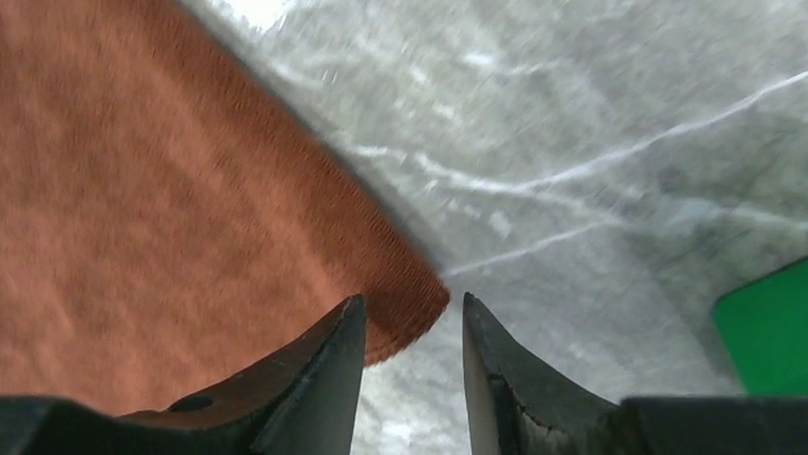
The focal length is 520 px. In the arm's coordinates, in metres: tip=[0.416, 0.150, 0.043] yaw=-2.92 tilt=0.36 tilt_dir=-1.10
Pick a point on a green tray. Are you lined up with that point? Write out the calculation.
Green tray: at (782, 323)
Where the gripper would land: (420, 269)
Offset right in the image ~ 0.102 m
Offset up in the image ~ -0.001 m
Image right, in the arm's axes = (cos(yaw), sin(yaw)) = (cos(-2.92), sin(-2.92)) = (-0.976, -0.220)
Image up, in the arm's axes = (-sin(yaw), cos(yaw)) = (0.220, -0.976)
Move = offset right * image right + offset up * image up = 0.102 * (-0.976, -0.220) + (-0.001) * (0.220, -0.976) = (-0.100, -0.021) m
Goal = tip + move = (0.416, 0.150) + (-0.100, -0.021) = (0.316, 0.129) m
Length of the move = sqrt((-0.100)**2 + (-0.021)**2) = 0.102 m
Lined up (within 0.02 m)? 0.102 >= 0.02, so no
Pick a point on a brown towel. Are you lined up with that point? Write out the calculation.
Brown towel: at (178, 230)
Where the gripper would land: (420, 269)
Offset right in the image ~ -0.080 m
Offset up in the image ~ 0.010 m
Image right, in the arm's axes = (cos(yaw), sin(yaw)) = (cos(-2.92), sin(-2.92)) = (-0.976, -0.220)
Image up, in the arm's axes = (-sin(yaw), cos(yaw)) = (0.220, -0.976)
Move = offset right * image right + offset up * image up = -0.080 * (-0.976, -0.220) + 0.010 * (0.220, -0.976) = (0.080, 0.008) m
Goal = tip + move = (0.416, 0.150) + (0.080, 0.008) = (0.496, 0.158) m
Length of the move = sqrt(0.080**2 + 0.008**2) = 0.080 m
Lined up (within 0.02 m)? 0.080 >= 0.02, so no
